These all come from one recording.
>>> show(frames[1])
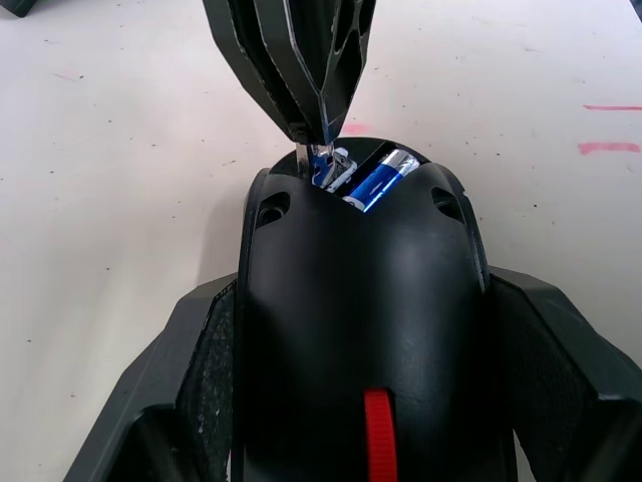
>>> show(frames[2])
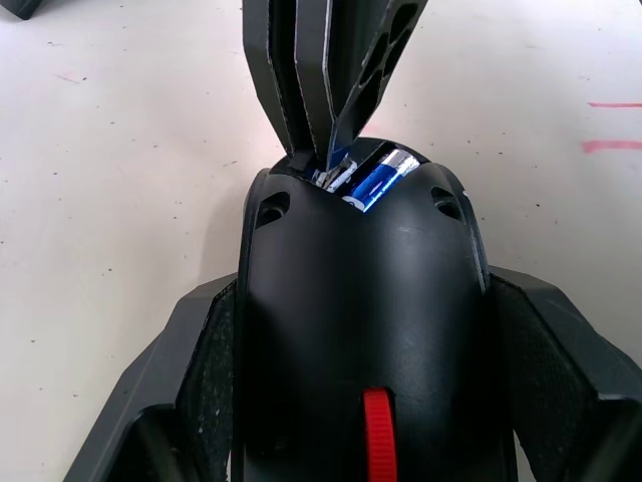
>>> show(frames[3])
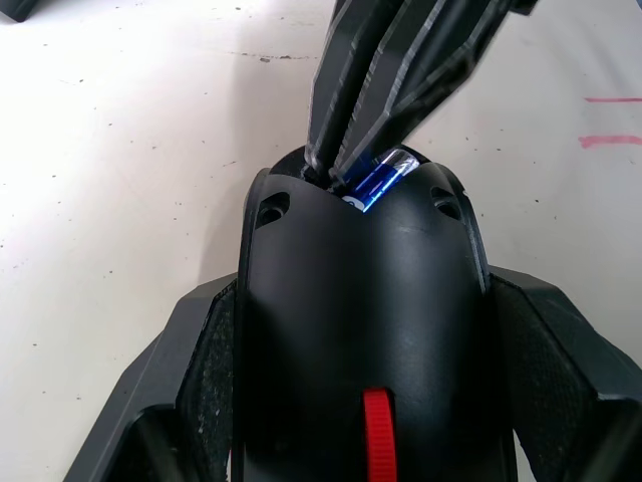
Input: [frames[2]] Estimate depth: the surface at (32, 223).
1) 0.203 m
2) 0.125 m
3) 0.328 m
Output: 2
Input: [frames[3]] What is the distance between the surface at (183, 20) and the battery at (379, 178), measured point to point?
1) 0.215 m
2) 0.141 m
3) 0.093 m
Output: 2
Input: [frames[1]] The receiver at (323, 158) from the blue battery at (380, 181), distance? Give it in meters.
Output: 0.016 m
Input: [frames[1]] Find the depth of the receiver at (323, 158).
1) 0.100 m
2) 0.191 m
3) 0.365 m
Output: 1
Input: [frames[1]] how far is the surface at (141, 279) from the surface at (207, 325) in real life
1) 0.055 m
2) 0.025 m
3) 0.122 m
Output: 1
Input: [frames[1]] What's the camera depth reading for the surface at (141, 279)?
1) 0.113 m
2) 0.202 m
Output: 1
